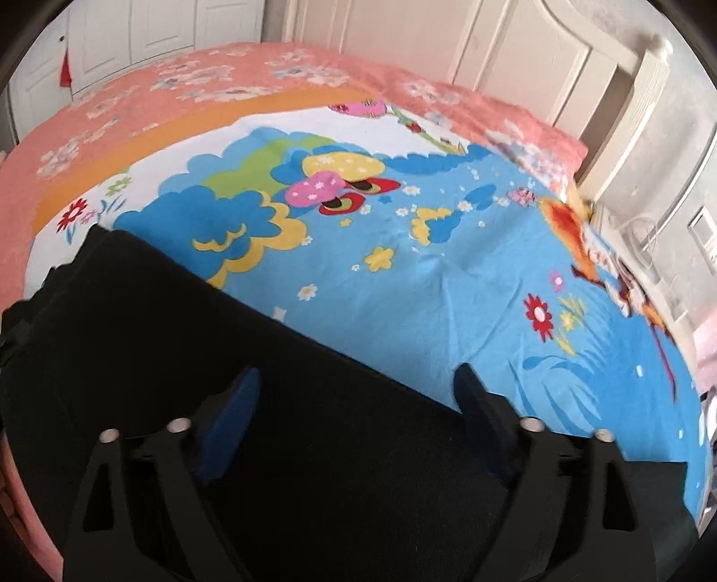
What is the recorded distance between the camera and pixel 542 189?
0.303 metres

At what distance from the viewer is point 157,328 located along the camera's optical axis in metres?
0.103

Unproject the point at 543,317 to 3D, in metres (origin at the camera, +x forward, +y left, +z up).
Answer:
(0.169, -0.135, -0.015)

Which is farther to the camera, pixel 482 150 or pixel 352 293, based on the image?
pixel 482 150

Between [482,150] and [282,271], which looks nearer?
[282,271]

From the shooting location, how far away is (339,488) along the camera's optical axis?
86 millimetres

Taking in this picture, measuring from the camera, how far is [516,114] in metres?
0.416

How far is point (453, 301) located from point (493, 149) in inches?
13.00

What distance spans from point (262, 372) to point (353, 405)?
0.039 metres

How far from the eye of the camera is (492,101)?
0.455 meters

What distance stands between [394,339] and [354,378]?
1.65 inches

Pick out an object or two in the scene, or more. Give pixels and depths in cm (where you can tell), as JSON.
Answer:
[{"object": "blue cartoon bed sheet", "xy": [403, 291], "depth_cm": 16.7}, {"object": "pink floral bedspread", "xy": [179, 90]}]

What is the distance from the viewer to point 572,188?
431mm

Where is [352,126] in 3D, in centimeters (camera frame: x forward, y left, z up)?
(30.3, 0.8, 21.6)

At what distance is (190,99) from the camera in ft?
1.132

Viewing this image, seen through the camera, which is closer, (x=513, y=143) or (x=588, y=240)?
(x=588, y=240)

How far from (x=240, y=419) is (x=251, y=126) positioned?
0.309 metres

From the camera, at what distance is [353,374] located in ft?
0.369
